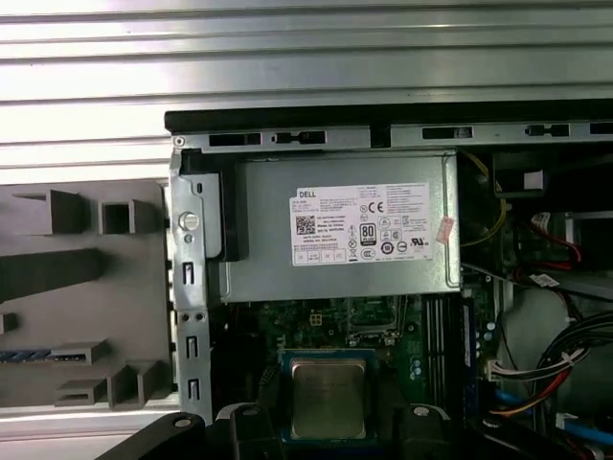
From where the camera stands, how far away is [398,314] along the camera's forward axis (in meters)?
0.354

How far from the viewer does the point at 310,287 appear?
210mm

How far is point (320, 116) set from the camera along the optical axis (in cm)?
19.5

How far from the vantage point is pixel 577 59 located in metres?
0.372

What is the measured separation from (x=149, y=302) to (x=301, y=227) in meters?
0.220

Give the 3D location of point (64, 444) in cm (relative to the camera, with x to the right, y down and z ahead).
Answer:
(-23.0, 20.0, 35.9)

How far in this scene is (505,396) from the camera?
1.070 feet

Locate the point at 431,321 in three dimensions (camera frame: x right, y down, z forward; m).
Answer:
(0.117, 0.080, 0.352)

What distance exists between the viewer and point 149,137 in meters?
0.362

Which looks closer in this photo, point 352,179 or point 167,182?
point 352,179

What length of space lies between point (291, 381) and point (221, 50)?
0.326 m

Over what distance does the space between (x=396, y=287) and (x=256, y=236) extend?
8.2 cm

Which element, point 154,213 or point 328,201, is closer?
point 328,201

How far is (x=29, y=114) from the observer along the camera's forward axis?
36.0cm

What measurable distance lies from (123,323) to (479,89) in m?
0.412

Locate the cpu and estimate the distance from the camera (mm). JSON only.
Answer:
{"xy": [328, 397], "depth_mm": 149}

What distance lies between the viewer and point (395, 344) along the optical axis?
354mm
